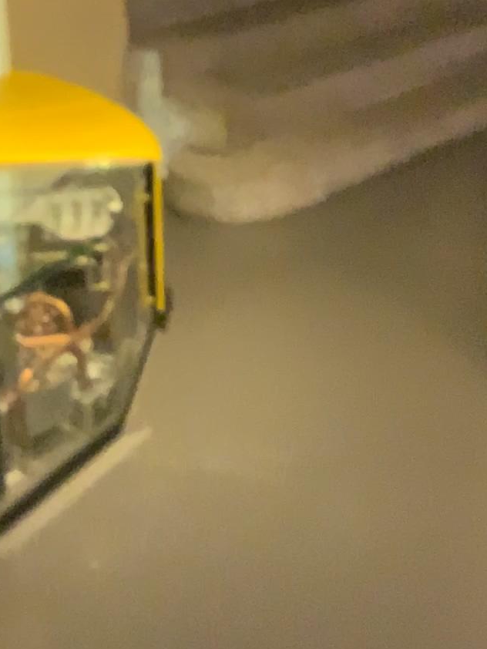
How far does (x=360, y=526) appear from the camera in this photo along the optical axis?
246 centimetres

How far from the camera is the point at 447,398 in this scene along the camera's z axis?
2.92 metres

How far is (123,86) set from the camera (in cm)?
410

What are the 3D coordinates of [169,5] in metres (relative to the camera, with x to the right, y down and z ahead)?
(-0.28, -1.23, 4.75)

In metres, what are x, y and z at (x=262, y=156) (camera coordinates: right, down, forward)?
(0.06, -0.57, 4.19)

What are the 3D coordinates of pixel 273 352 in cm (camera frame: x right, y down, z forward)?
(8, 7, 314)

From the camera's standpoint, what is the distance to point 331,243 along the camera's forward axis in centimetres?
380

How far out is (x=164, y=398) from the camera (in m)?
2.93

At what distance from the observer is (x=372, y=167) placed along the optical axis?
4.35 metres

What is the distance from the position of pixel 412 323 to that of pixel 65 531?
123 centimetres

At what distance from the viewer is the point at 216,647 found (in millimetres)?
2139

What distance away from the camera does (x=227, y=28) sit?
476 cm

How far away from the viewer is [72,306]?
2768 mm
